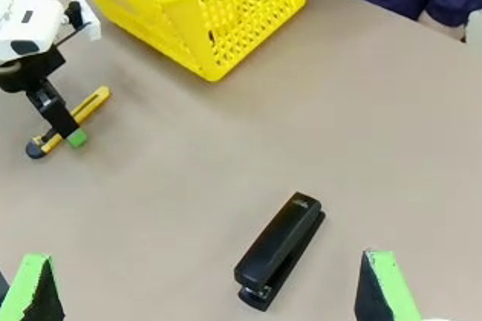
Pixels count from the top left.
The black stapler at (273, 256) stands 4cm high.
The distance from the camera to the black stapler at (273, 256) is 50cm.
